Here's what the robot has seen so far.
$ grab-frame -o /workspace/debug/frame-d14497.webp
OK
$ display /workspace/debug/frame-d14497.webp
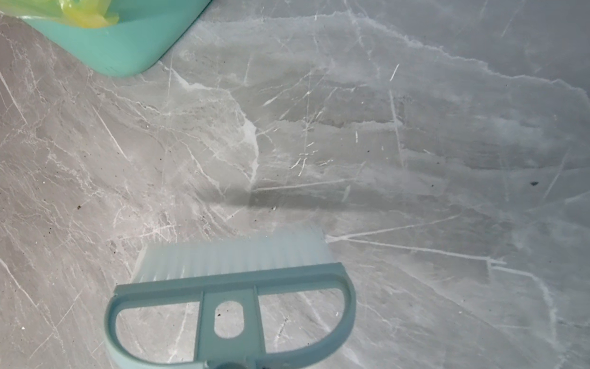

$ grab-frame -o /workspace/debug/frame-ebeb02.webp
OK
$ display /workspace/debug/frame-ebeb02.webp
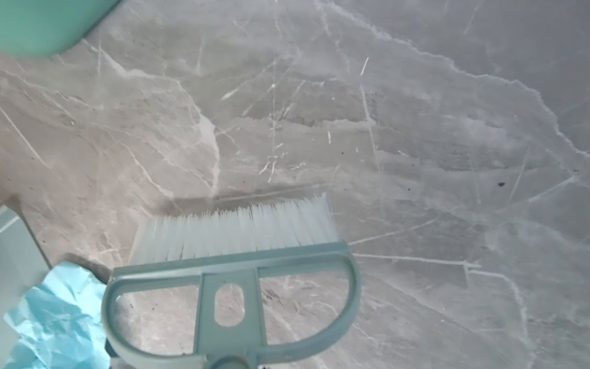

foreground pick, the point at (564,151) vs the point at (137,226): The point at (137,226).
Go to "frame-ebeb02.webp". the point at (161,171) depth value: 19.1 cm.
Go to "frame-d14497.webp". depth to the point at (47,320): 23.1 cm.
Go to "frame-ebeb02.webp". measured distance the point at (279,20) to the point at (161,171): 11.9 cm.
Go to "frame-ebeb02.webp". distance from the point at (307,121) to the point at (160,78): 9.9 cm.
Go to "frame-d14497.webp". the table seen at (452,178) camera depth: 22.1 cm.
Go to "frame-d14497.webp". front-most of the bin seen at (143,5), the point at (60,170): The bin seen at (143,5).
